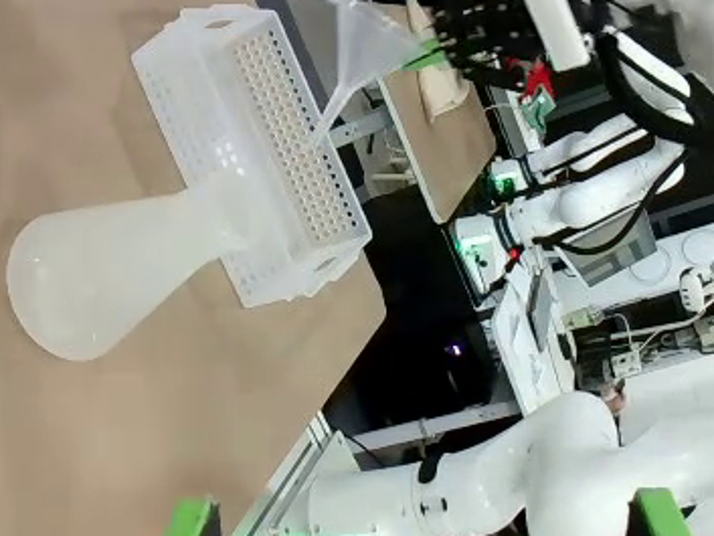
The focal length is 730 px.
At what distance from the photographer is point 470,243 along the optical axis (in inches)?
76.56

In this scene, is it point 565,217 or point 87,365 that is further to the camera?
point 565,217

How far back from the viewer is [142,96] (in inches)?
25.75

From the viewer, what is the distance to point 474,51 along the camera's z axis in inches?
23.87

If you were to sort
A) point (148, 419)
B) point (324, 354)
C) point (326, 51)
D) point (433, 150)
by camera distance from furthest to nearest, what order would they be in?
point (326, 51)
point (433, 150)
point (324, 354)
point (148, 419)

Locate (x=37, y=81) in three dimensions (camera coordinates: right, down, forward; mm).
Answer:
(-252, -147, 528)

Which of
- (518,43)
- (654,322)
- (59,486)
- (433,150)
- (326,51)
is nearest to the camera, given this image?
(59,486)

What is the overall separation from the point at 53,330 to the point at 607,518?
1.872ft

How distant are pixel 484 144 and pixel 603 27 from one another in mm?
2050

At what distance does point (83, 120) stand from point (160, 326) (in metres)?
0.181

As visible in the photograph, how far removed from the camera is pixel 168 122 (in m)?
0.659

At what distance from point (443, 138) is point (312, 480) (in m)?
1.362

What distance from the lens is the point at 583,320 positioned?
10.366 feet

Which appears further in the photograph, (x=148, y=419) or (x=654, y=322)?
(x=654, y=322)

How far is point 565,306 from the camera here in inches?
113.20

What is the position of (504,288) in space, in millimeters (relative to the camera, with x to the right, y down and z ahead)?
(420, 56, 2060)

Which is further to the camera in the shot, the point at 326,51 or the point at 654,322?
the point at 654,322

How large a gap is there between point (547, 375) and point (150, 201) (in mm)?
1856

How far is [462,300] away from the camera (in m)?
1.925

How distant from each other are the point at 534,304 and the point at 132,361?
1.974 meters

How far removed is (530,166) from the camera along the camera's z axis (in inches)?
107.08

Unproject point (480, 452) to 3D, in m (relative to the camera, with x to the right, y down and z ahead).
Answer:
(0.146, 0.221, 0.850)

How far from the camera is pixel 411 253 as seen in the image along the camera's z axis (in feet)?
6.373
